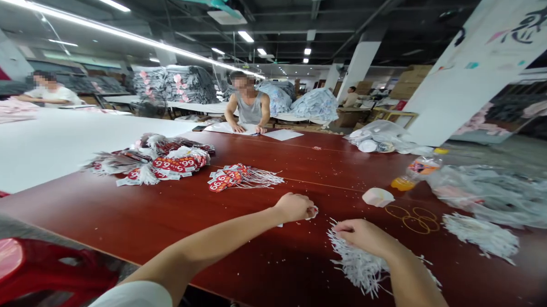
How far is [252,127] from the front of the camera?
1332 mm

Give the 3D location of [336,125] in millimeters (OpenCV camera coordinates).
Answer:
(2503, -1486, 6037)

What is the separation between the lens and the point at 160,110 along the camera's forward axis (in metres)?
1.987

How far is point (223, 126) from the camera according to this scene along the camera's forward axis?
1306mm

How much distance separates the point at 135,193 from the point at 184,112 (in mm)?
5207

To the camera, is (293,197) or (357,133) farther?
(357,133)

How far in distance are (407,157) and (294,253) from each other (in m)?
1.190

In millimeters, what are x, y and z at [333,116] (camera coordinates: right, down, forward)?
(1206, -992, 3048)

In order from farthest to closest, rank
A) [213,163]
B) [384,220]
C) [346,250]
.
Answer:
1. [213,163]
2. [384,220]
3. [346,250]

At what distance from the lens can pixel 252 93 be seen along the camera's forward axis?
1.361 metres

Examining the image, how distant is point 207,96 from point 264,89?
4.794ft

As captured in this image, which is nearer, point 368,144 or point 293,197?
point 293,197

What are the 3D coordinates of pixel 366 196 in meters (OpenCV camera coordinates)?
(0.347, 0.215, 0.560)

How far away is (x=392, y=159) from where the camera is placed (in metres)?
1.022

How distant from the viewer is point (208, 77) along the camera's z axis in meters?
2.925

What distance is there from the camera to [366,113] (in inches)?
205.82

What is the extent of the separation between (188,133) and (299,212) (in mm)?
1201

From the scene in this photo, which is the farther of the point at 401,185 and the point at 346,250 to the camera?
the point at 401,185

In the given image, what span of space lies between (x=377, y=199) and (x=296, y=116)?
2629 millimetres

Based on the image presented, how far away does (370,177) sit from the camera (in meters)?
0.754

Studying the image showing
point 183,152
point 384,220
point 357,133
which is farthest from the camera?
point 357,133

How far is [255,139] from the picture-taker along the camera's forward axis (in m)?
1.154

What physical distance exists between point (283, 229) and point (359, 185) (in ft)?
1.474
